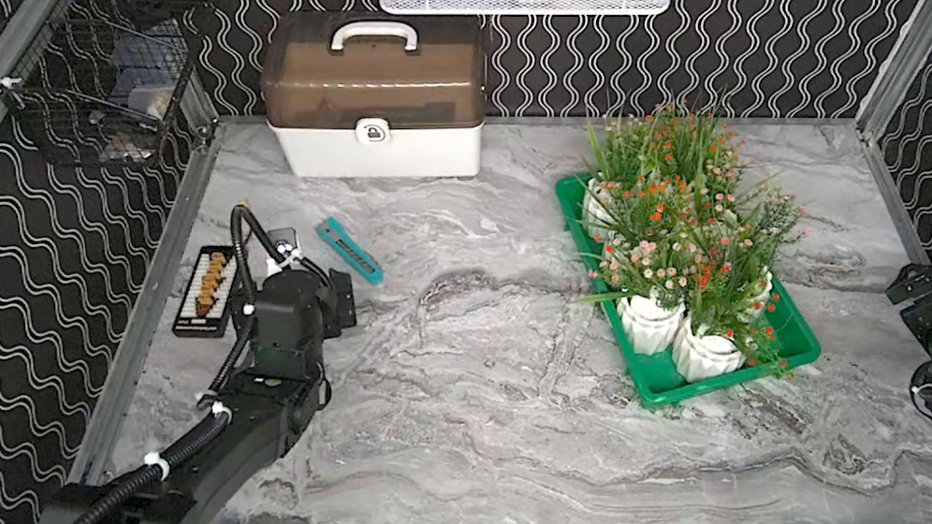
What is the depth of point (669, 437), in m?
0.885
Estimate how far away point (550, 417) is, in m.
0.897
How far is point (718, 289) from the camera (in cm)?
85.6
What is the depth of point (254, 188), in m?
1.144
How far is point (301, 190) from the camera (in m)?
1.132
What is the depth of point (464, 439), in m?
0.881
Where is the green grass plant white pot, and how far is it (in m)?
(625, 160), 1.005 m
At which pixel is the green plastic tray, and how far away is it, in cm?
(786, 338), 95.0 cm
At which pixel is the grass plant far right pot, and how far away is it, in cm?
(723, 324), 88.5 cm
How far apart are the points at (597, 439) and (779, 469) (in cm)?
22.2
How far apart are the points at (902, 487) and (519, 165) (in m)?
0.686
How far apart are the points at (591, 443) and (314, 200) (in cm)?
56.6
